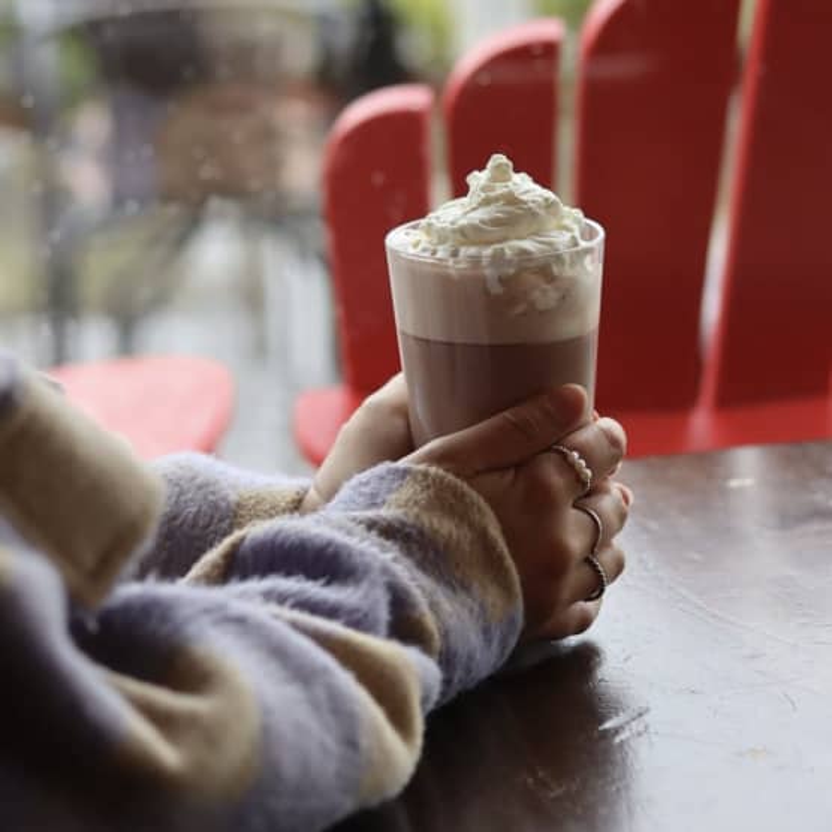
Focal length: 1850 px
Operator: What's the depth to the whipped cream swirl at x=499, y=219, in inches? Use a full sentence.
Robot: Looking through the camera, the whipped cream swirl at x=499, y=219 is about 27.5 inches away.
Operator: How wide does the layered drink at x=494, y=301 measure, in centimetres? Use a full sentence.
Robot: The span of the layered drink at x=494, y=301 from edge to edge is 8.5 centimetres.
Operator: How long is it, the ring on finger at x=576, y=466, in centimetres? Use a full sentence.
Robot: The true length of the ring on finger at x=576, y=466, not its pixel size, is 2.0 centimetres.
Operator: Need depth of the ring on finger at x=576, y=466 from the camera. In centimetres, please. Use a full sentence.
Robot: The estimated depth of the ring on finger at x=576, y=466 from the camera is 70.7 centimetres.
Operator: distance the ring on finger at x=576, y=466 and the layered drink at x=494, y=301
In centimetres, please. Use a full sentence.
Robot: Between the ring on finger at x=576, y=466 and the layered drink at x=494, y=301, the distance is 7.0 centimetres.
